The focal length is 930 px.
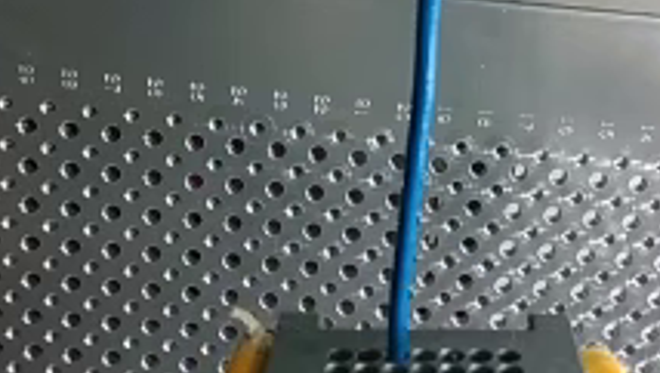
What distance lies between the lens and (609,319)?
0.470 metres

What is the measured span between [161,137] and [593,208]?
0.216 metres

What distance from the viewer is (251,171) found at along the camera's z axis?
465 millimetres

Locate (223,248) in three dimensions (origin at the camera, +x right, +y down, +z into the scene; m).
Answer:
(-0.054, 0.031, 0.476)

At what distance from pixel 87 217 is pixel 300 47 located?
0.137 meters

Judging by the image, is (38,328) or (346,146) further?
(38,328)

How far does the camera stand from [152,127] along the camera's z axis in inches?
18.19

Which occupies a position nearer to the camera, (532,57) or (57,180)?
(532,57)

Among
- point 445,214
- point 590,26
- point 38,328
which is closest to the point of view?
point 590,26

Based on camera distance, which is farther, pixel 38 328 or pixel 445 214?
pixel 38 328

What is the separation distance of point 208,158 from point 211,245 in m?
0.045

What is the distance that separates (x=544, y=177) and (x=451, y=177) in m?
0.046

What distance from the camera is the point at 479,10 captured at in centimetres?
43.4

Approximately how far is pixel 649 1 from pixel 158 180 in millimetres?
252

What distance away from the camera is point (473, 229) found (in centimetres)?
46.3

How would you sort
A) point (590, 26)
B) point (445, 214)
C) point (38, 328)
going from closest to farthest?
point (590, 26) → point (445, 214) → point (38, 328)

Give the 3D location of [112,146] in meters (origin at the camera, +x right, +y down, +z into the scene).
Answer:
(-0.105, -0.019, 0.466)

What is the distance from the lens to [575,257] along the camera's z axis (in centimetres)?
46.2

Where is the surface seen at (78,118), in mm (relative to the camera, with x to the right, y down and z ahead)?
(-120, -32, 464)

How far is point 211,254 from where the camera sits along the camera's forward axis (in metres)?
0.477

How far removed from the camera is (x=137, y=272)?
486 mm

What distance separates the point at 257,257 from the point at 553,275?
15.2cm

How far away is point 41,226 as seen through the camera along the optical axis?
1.575ft
